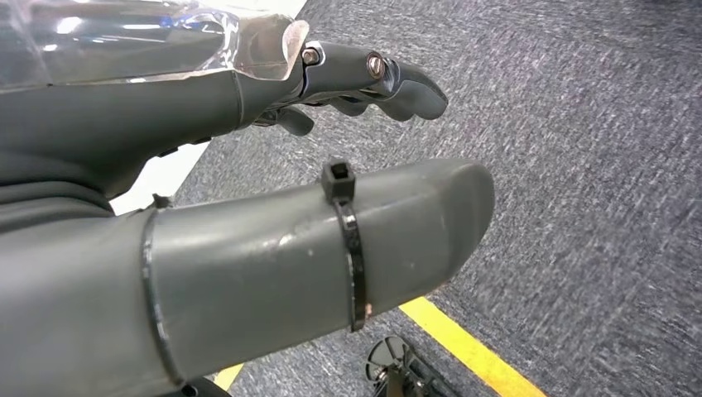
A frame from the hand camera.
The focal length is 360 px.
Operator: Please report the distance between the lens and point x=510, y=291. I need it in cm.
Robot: 50.0 cm
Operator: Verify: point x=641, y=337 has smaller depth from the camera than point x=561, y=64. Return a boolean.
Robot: True
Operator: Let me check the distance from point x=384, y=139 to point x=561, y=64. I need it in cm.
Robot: 31.5 cm
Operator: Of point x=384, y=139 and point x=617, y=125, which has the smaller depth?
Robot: Point x=617, y=125
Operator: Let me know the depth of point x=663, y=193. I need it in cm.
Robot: 44.5 cm
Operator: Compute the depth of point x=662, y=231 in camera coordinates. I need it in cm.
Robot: 43.5 cm
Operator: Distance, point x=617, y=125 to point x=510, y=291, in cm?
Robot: 27.6 cm
